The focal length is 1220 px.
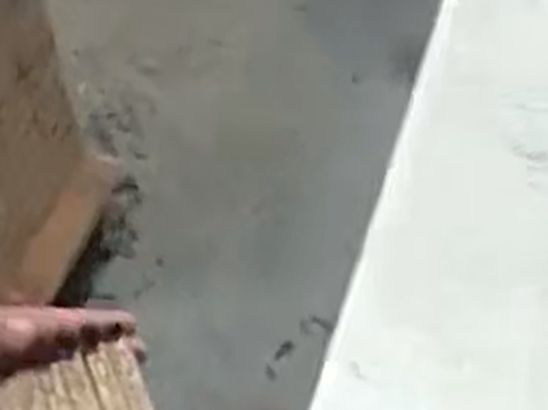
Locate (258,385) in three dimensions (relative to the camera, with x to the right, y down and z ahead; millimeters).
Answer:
(-21, 257, 1738)

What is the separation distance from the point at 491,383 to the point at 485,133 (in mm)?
208

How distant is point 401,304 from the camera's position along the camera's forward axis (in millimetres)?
794

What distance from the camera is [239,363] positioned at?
1751 mm

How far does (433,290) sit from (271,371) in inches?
37.85

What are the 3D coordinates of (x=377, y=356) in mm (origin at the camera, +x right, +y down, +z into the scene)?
(66, 96, 768)

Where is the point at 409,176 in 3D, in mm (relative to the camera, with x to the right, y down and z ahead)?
(97, -20, 863)

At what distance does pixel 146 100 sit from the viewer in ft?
7.072

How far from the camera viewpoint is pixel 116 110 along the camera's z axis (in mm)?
2119

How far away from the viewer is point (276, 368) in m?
1.736

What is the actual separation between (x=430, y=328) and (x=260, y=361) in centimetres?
98.8

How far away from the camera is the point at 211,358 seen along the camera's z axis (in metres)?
1.759

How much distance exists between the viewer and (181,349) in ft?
5.778

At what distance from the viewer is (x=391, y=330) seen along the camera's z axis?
78.0 cm

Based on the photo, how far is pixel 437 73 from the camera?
91.7 cm
